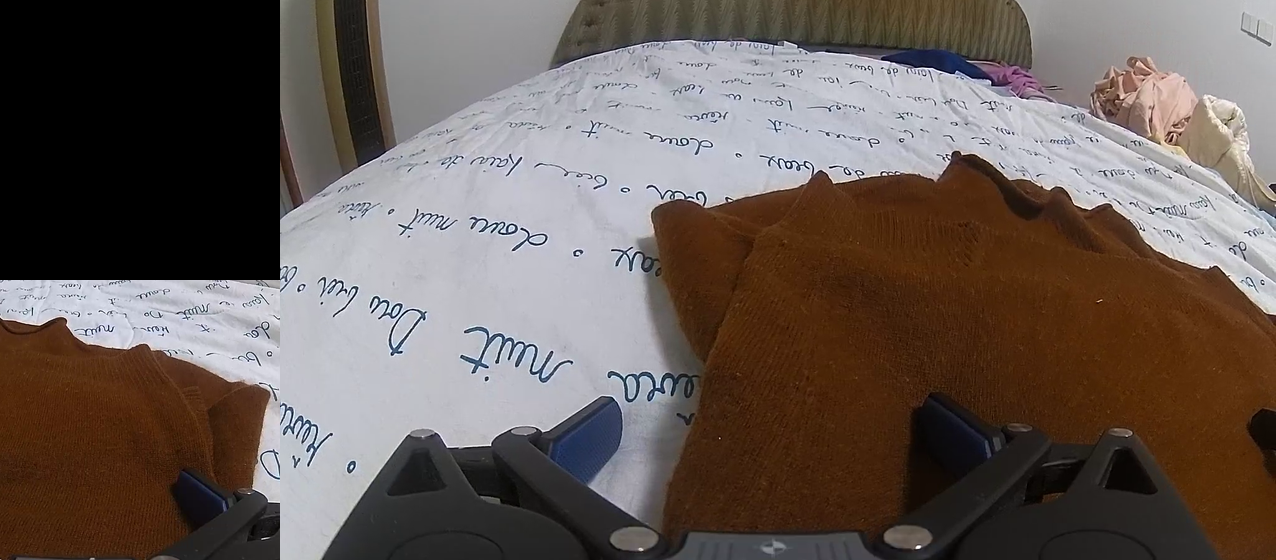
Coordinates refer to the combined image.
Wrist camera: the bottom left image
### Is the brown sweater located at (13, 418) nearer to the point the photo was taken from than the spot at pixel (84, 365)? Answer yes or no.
yes

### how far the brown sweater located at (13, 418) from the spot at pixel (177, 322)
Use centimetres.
23.5 cm

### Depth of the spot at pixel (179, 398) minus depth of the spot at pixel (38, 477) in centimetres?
5.4 cm

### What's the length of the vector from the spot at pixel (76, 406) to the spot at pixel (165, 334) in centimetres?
16.9 cm

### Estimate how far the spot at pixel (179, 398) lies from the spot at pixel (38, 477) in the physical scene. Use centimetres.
9.7 cm

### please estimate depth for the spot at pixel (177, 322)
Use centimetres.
34.6 cm

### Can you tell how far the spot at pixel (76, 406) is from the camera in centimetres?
18.3 cm

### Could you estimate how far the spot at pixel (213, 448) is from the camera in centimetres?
16.2 cm

